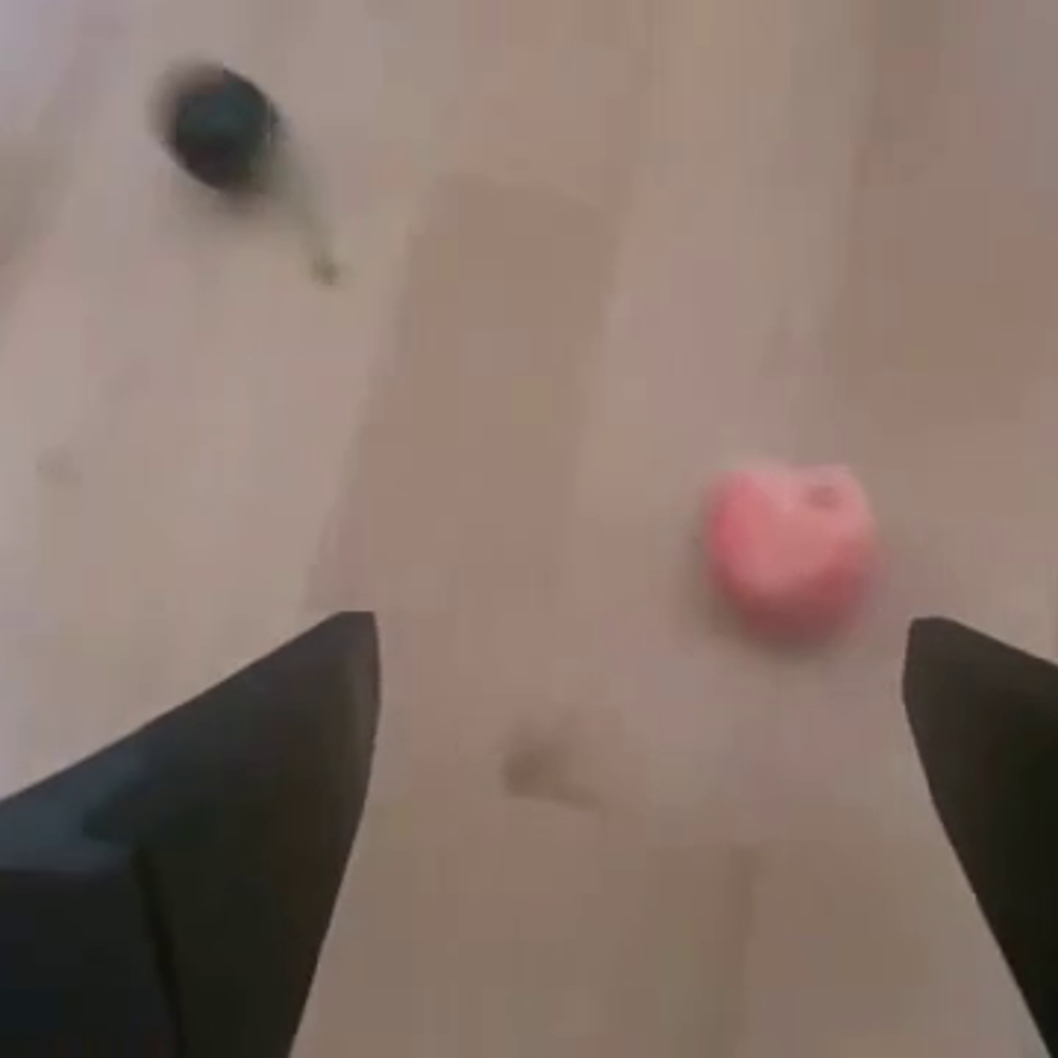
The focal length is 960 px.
Prompt: Width of the pink round fruit at (792, 539) please.
Response: 2.7 cm

Prompt: Depth of the pink round fruit at (792, 539) from the viewer?
Response: 15.4 cm

